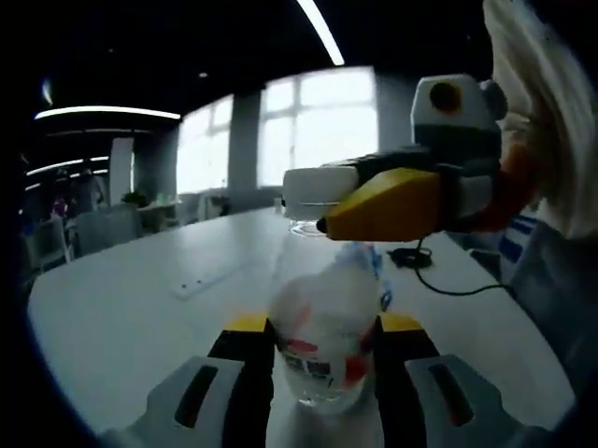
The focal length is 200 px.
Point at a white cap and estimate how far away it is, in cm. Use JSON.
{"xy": [312, 190], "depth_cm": 7.1}
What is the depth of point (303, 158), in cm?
259.4
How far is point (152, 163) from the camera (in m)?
3.565
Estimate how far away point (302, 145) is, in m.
2.558
